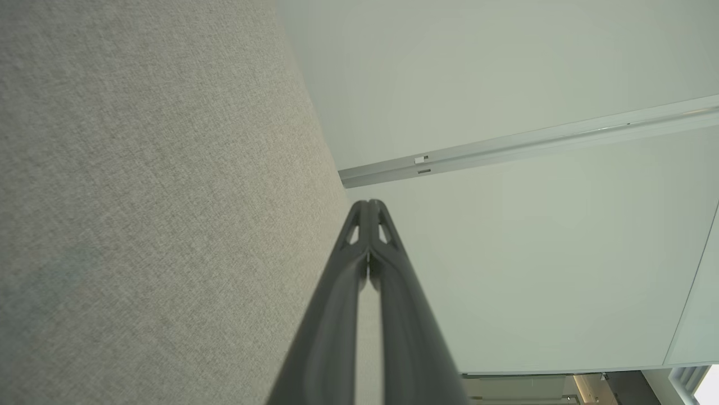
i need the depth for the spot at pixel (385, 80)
About 593 millimetres.
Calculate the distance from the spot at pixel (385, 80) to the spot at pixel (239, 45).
Roughly 403 millimetres in a straight line.
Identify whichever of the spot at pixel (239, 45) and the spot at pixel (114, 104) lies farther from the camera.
The spot at pixel (239, 45), by depth.
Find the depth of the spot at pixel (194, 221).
173 millimetres, roughly.
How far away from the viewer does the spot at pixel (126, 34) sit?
Looks like 149 millimetres.
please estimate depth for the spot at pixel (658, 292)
694 millimetres.
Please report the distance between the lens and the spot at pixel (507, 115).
Its depth is about 573 millimetres.
